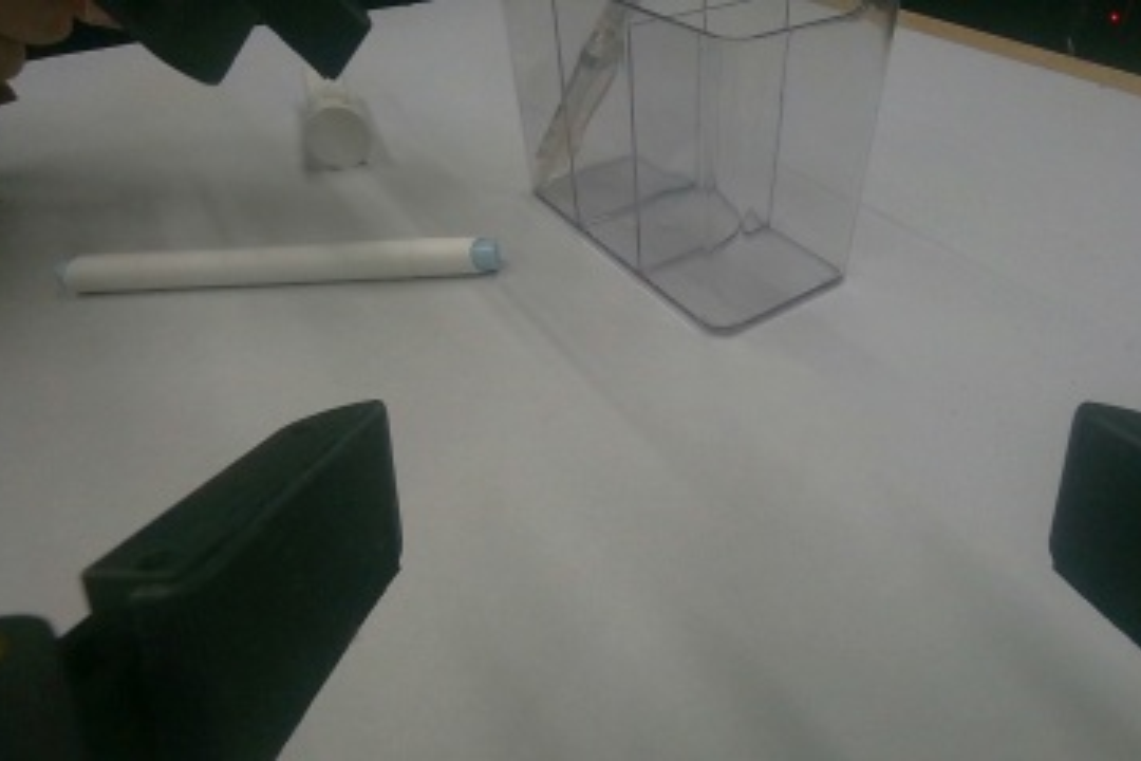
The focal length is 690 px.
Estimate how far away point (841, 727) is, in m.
0.128
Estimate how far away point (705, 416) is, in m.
0.189
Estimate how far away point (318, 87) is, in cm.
32.5
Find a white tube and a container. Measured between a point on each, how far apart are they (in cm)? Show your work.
White tube: pixel (429, 258), depth ≈ 23.4 cm
Container: pixel (698, 103), depth ≈ 17.1 cm
Difference in the image plane ≈ 9.1 cm
Depth difference = 23.4 - 17.1 = 6.3 cm
Distance = √(difference in the image plane² + depth difference²) = √(9.1² + 6.3²) = 11.1 cm
